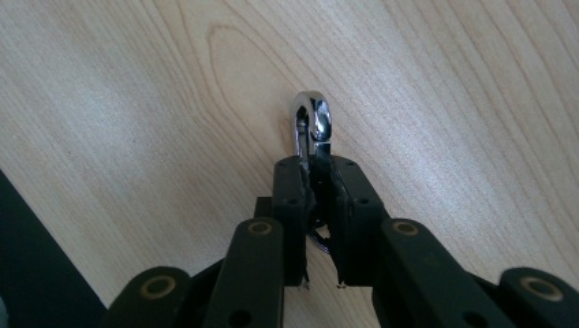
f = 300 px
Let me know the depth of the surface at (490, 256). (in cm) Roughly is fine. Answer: ~12 centimetres
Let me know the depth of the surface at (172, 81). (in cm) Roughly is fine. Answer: ~11 centimetres
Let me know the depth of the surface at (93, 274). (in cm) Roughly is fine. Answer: ~12 centimetres
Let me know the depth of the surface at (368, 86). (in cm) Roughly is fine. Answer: ~11 centimetres
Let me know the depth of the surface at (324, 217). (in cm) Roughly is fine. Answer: ~9 centimetres
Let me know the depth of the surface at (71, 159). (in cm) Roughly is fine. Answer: ~11 centimetres
